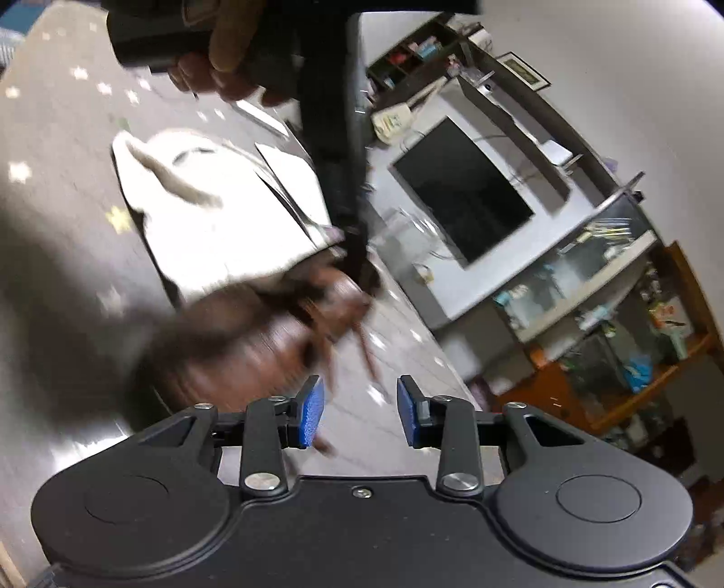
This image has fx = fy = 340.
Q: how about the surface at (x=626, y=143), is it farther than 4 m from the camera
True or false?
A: False
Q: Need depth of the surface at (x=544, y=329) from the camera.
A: Around 1.76 m.
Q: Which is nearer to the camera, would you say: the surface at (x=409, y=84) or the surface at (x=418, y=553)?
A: The nearer one is the surface at (x=418, y=553).
